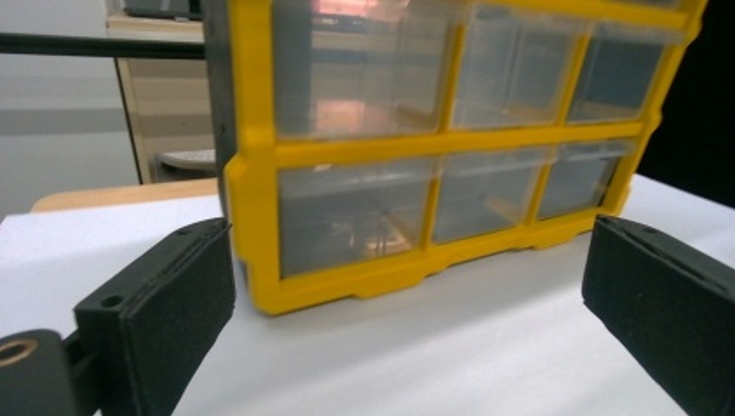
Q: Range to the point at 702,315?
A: 6.6cm
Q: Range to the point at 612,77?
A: 32.2cm
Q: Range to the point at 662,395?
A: 22.8cm
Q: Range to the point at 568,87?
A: 30.1cm
